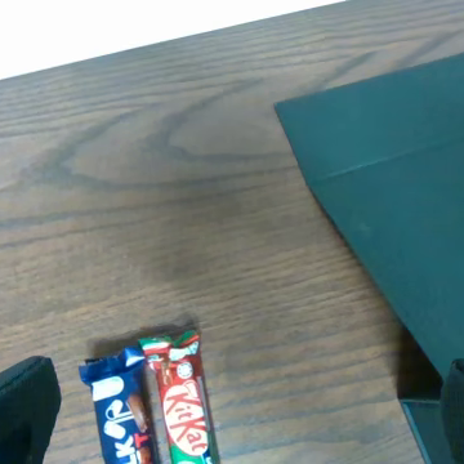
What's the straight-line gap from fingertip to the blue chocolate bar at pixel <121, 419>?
18.4 cm

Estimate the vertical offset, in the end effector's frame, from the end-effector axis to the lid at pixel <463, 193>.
3.3 cm down

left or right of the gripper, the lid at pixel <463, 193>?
right

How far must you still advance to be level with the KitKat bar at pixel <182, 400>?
11.1 cm

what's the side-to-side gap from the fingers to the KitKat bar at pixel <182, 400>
3.8 cm to the left

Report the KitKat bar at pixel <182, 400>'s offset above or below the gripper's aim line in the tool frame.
13.0 cm down

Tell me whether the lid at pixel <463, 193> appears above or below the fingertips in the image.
above

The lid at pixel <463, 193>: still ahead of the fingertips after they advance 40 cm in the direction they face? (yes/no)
no

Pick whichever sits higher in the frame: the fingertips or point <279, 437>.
the fingertips

